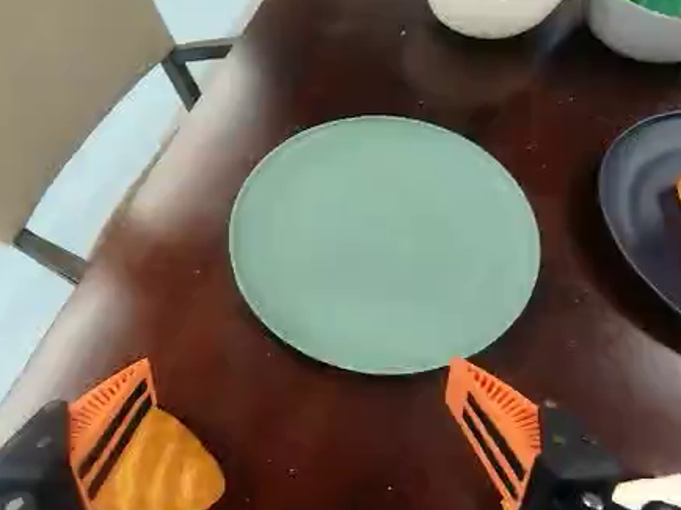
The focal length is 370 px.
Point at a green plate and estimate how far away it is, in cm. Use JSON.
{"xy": [385, 239], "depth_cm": 32.8}
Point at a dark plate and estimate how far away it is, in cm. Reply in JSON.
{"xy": [642, 163], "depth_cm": 33.9}
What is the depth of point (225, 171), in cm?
38.1
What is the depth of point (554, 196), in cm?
34.0
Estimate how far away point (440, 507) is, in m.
0.244
